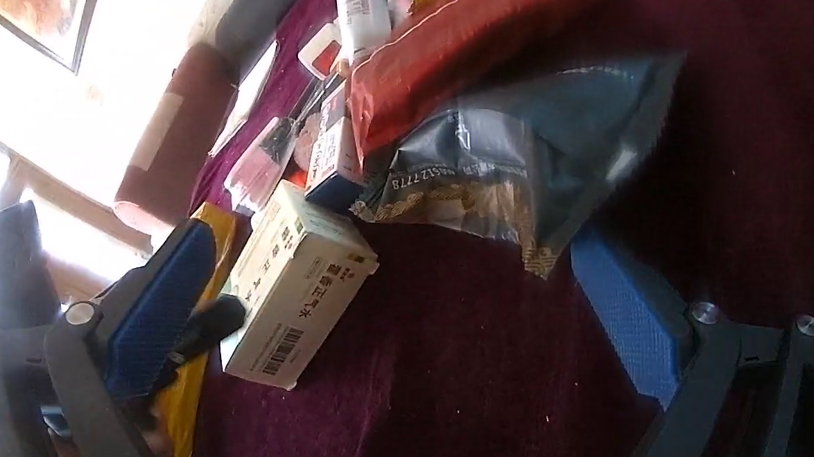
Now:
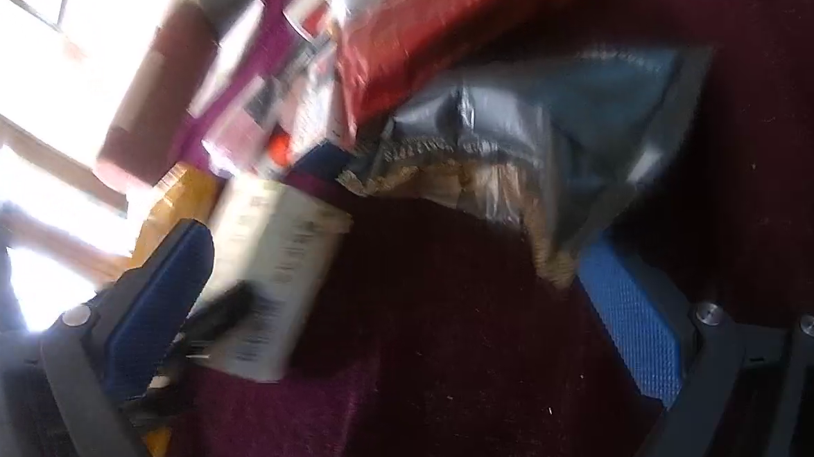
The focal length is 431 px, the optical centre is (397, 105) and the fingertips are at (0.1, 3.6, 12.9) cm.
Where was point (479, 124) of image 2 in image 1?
[474, 145]
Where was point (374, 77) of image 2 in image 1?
[379, 112]
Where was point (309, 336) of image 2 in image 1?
[326, 358]
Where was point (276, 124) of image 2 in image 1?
[291, 160]
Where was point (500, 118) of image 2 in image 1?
[492, 137]
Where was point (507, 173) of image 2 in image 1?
[505, 191]
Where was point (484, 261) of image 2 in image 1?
[487, 278]
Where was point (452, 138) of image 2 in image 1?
[453, 162]
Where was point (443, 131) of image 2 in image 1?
[444, 156]
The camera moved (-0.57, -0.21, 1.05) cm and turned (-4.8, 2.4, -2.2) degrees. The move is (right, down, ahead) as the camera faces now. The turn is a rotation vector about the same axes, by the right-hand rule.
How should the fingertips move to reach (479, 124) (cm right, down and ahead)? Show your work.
Match in image 1: (474, 145)
Lens distortion: small
With the camera's turn undone = (474, 145) rotated by (4.8, -2.4, 2.2) degrees = (454, 111)
Shift in x = 454 − 479 = -25 px
Pixels from centre = 454 − 397 = 57 px
Depth = (focal length × move right − pixels from centre × move ahead) ÷ shift = (431 × (-0.57) − 57 × 1.05) ÷ (-25) = (-245.67 − 59.85) ÷ (-25) = -305.52 ÷ (-25) = 12.2 cm
Right of the camera = (x − centre x) × depth ÷ focal length = (479 − 397) × 12.2 ÷ 431 = 2.3 cm
Down from the camera = (y − centre y) × depth ÷ focal length = (124 − 105) × 12.2 ÷ 431 = 0.5 cm
From the fingertips = (right, down, depth) − fingertips = (2.3, 0.5, 12.2) − (0.1, 3.6, 12.9) = (2.2, -3.1, -0.7) cm
Is that point where the fingertips would close? no
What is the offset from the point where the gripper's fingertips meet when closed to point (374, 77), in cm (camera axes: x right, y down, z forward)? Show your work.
Match in image 1: (379, 112)
Lens distortion: small
With the camera's turn undone = (379, 112) rotated by (4.8, -2.4, 2.2) degrees = (361, 75)
Shift in x = 361 − 374 = -13 px
Pixels from centre = 361 − 397 = -36 px
Depth = (focal length × move right − pixels from centre × move ahead) ÷ shift = (431 × (-0.57) − (-36) × 1.05) ÷ (-13) = (-245.67 − (-37.8)) ÷ (-13) = -207.87 ÷ (-13) = 16.0 cm
Right of the camera = (x − centre x) × depth ÷ focal length = (374 − 397) × 16.0 ÷ 431 = -0.9 cm
Down from the camera = (y − centre y) × depth ÷ focal length = (77 − 105) × 16.0 ÷ 431 = -1.0 cm
From the fingertips = (right, down, depth) − fingertips = (-0.9, -1.0, 16.0) − (0.1, 3.6, 12.9) = (-1.0, -4.6, 3.1) cm
Is that point where the fingertips would close? no
